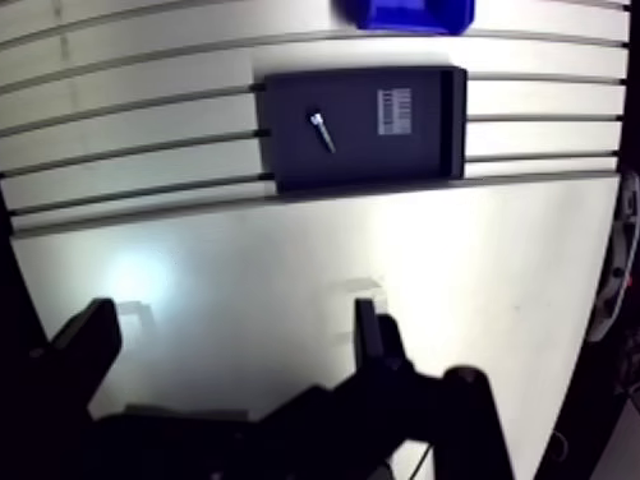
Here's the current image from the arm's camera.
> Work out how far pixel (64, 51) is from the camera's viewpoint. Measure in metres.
0.445
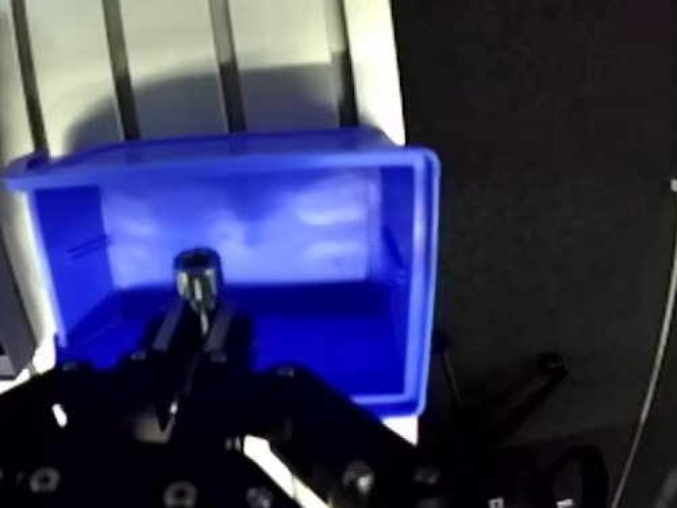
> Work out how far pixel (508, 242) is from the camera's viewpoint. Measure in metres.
1.261
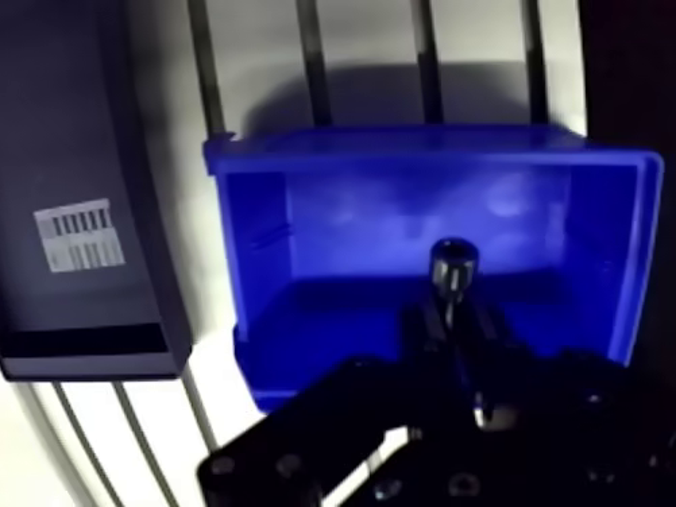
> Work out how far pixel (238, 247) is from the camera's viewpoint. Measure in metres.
0.218
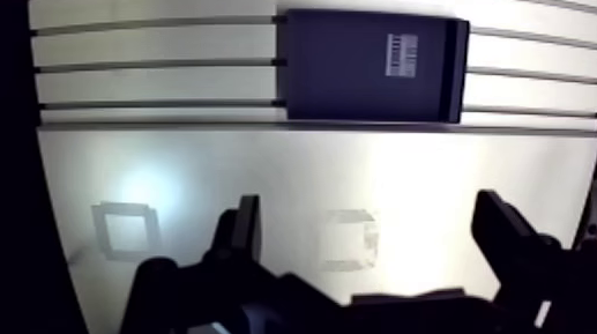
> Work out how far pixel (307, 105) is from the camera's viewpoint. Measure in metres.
0.522
